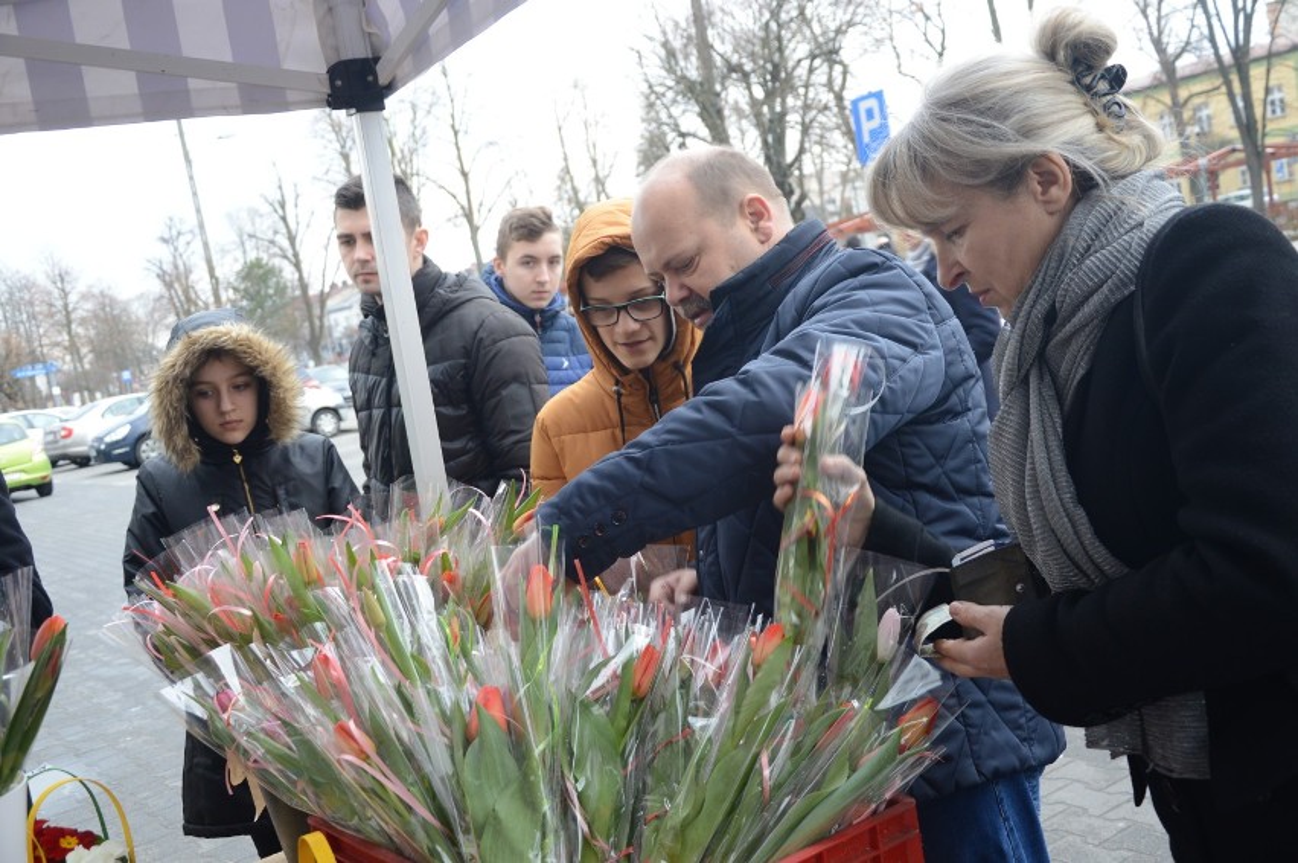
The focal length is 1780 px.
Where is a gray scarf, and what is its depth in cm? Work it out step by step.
Position in the image: (1036, 433)
Edge pixels: (1077, 205), (1118, 753)
Span in the image = √((1118 − 1077)² + (753 − 205)²) = 550 px
Actual span ≈ 66.4 cm
Depth = focal length × actual span ÷ span in the image = 1780 × 66.4 ÷ 550 = 214.9 cm
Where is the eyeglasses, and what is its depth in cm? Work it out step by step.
Position in the image: (629, 307)
Edge pixels: (584, 314), (666, 305)
Span in the image = √((666 − 584)² + (314 − 305)²) = 82 px
Actual span ≈ 14.2 cm
Depth = focal length × actual span ÷ span in the image = 1780 × 14.2 ÷ 82 = 308.2 cm
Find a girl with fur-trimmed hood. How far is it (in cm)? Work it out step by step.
Position in the image: (232, 474)
Edge pixels: (214, 836), (232, 310)
Span in the image = √((232 − 214)² + (836 − 310)²) = 526 px
Actual span ≈ 107.5 cm
Depth = focal length × actual span ÷ span in the image = 1780 × 107.5 ÷ 526 = 363.8 cm
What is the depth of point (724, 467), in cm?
231.7
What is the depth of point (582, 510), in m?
2.30
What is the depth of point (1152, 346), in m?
2.04
